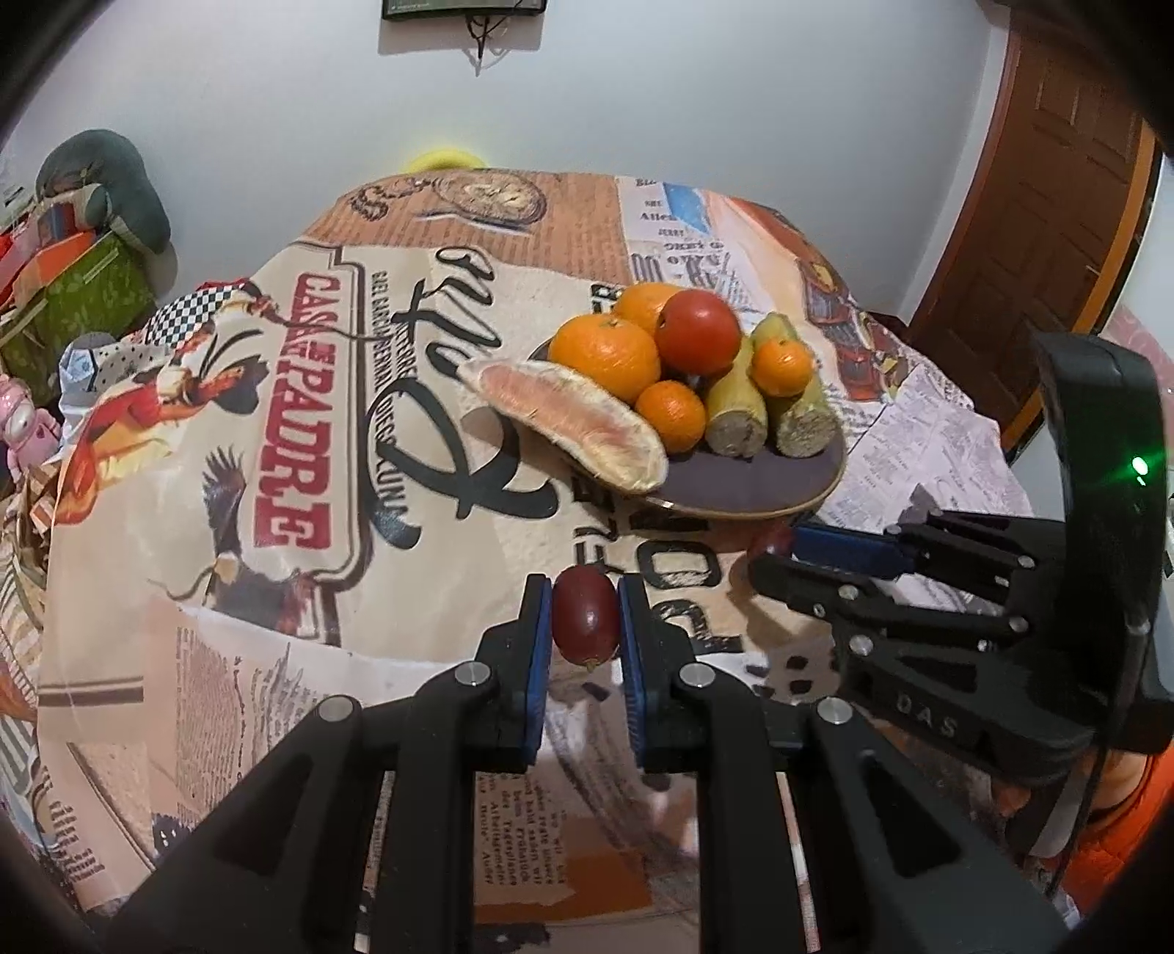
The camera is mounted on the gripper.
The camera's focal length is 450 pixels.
- What is the 3D position of the peeled pomelo segment relative to the camera, given as x, y, z in centimetres with axes x right, y up, z backward?
= [-1.6, 3.3, -20.0]
